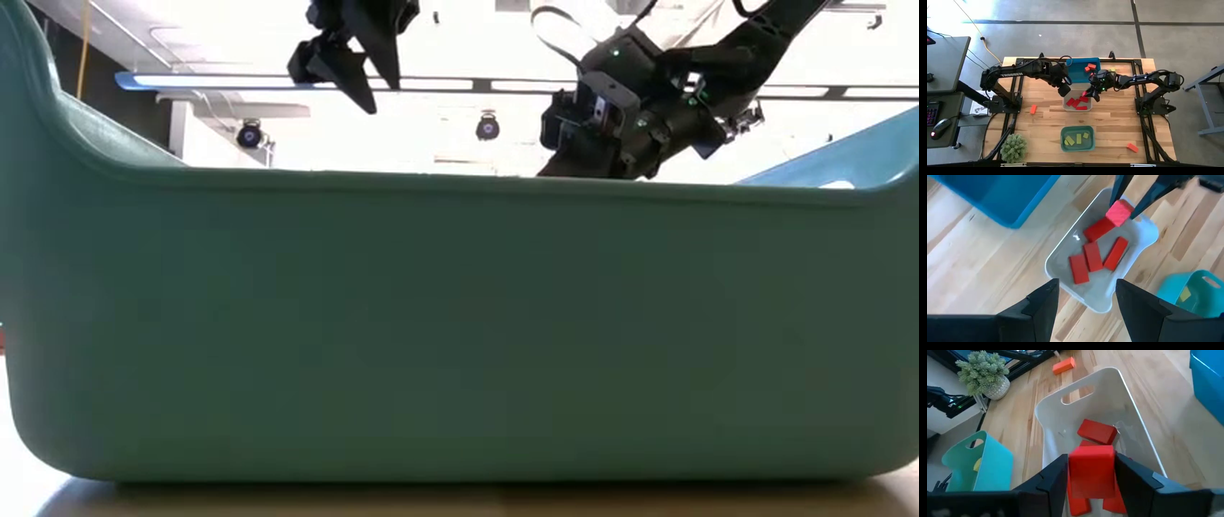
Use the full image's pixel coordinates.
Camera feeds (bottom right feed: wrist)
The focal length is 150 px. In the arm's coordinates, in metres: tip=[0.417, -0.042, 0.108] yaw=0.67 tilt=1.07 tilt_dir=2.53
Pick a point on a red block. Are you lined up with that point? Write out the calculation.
Red block: at (1091, 471)
Spot straight below the gripper: (1092, 459)
Gap right in the picture ≈ 0.001 m
Gap up in the picture ≈ -0.011 m
Picture right, in the arm's axes = (cos(yaw), sin(yaw)) = (cos(0.67), sin(0.67)) = (0.784, 0.621)
Picture up, in the arm's axes = (-sin(yaw), cos(yaw)) = (-0.621, 0.784)
Move = gap right × picture right + gap up × picture up = 0.001 × (0.784, 0.621) + (-0.011) × (-0.621, 0.784) = (0.008, -0.008) m
Goal = tip + move = (0.417, -0.042) + (0.008, -0.008) = (0.425, -0.050) m
Distance to move = √(0.008² + (-0.008)²) = 0.011 m
Lined up (within 0.02 m)? 0.011 < 0.02, so yes
